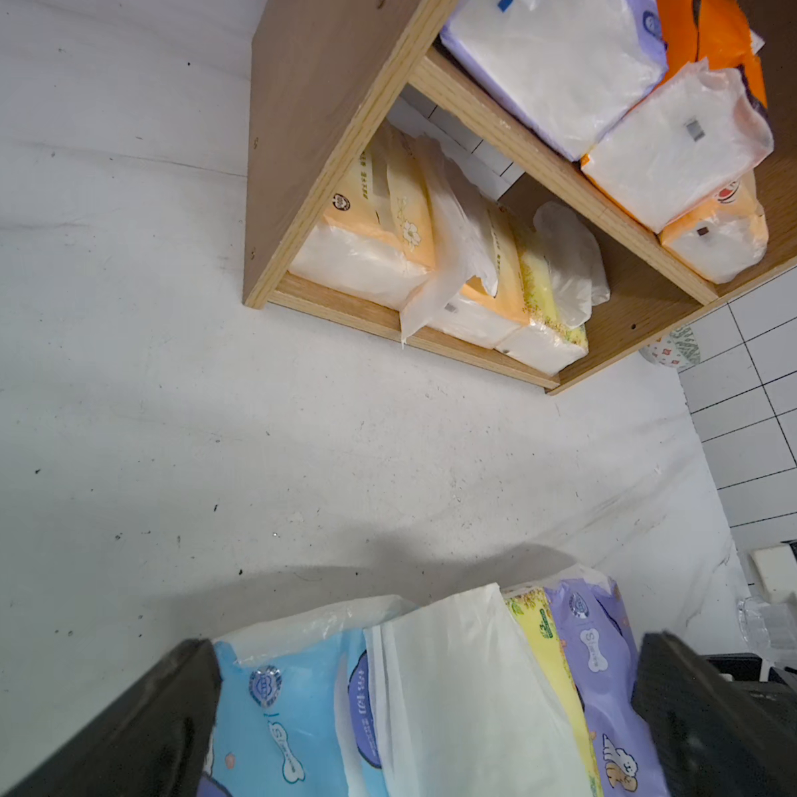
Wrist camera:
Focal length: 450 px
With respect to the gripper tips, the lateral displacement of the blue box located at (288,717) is 5 cm to the left.
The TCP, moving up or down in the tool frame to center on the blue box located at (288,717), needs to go 10 cm down.
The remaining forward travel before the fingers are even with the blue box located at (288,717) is 4 cm.
